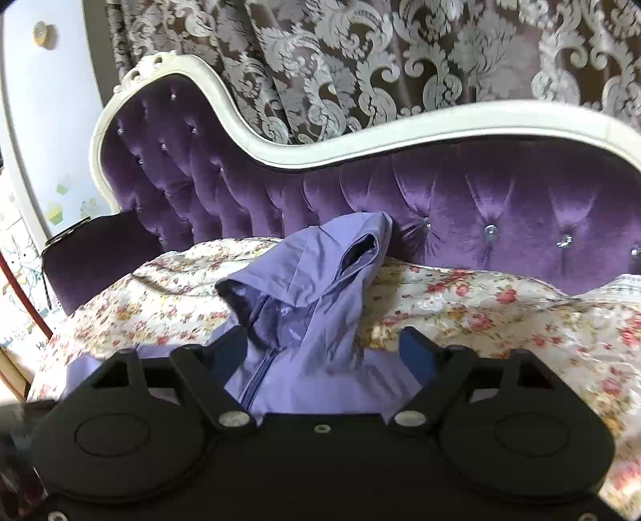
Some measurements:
Query: Please tell me the depth of the flowered cover at pixel (x=501, y=317) as seen from the camera.
Result: I'd estimate 26cm.
Query: Please tell me the depth of the spot at (x=386, y=300) as seen from the camera.
Result: I'd estimate 33cm.
Query: Please tell me the depth of the spot at (x=456, y=280) as seen from the camera.
Result: I'd estimate 32cm.
Query: Please tell me the depth of the spot at (x=500, y=226) as seen from the camera.
Result: I'd estimate 30cm.
Query: Please tell me the depth of the spot at (x=519, y=51) as seen from the camera.
Result: I'd estimate 21cm.
